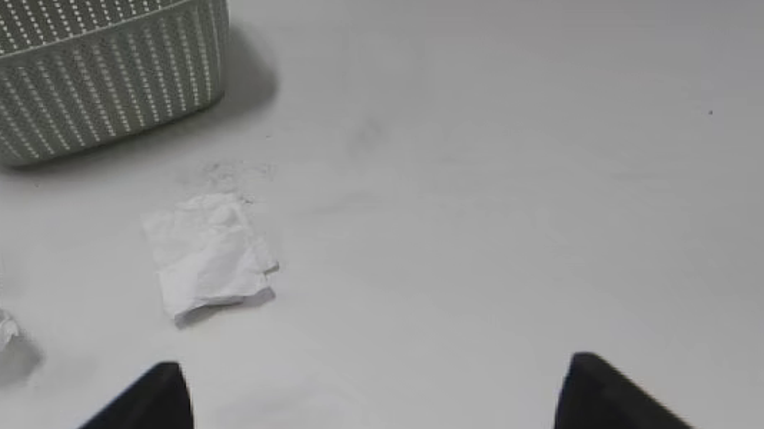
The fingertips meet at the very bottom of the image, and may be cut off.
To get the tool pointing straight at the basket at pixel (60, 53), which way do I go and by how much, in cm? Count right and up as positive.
(-18, 2)

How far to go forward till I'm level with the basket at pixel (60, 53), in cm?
35

